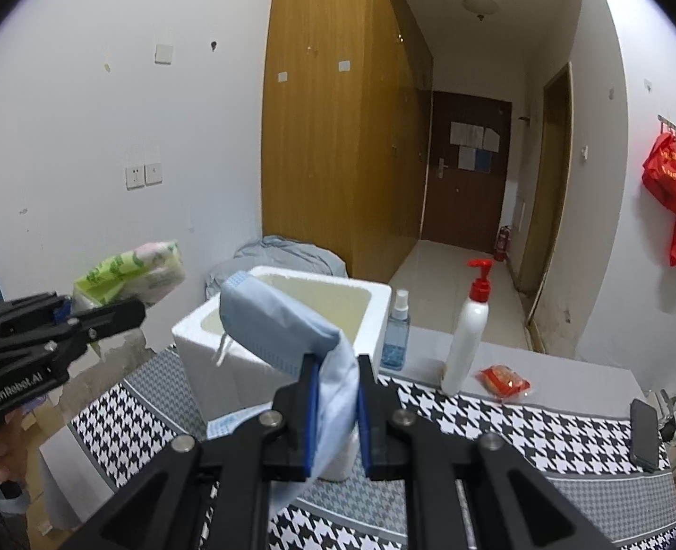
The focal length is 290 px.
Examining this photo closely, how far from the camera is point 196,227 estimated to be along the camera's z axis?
122.4cm

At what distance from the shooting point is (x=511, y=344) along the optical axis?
67.11 inches

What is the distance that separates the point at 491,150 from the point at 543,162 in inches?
47.16

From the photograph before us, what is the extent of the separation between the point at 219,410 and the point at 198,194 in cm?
119.1

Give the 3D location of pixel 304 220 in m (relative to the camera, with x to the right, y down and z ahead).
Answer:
(-0.183, -0.301, 1.562)

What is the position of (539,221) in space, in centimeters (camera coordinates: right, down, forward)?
(186.5, -51.6, 218.4)

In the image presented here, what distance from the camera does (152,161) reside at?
0.917 meters

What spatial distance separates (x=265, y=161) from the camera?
1.528 m

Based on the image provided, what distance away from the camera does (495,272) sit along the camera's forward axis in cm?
288.5

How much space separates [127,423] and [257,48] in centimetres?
173.2

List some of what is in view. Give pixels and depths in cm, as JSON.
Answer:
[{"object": "white foam box", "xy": [377, 297], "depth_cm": 31.3}, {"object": "blue face mask", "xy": [283, 325], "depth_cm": 12.0}]

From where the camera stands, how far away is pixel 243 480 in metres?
0.050

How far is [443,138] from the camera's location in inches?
128.09

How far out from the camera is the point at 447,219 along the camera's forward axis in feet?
11.819

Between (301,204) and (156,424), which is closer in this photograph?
(156,424)

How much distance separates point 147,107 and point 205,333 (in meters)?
1.103

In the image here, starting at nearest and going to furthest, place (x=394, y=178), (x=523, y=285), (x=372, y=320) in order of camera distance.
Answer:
1. (x=372, y=320)
2. (x=394, y=178)
3. (x=523, y=285)

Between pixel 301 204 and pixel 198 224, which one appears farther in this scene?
pixel 301 204
